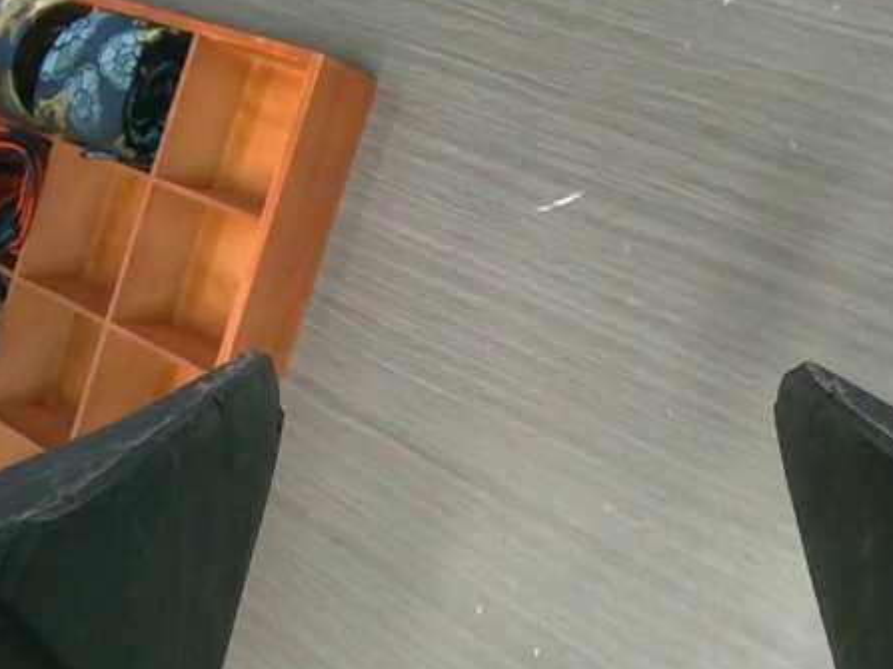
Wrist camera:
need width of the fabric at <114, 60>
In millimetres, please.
Roughly 75 millimetres.
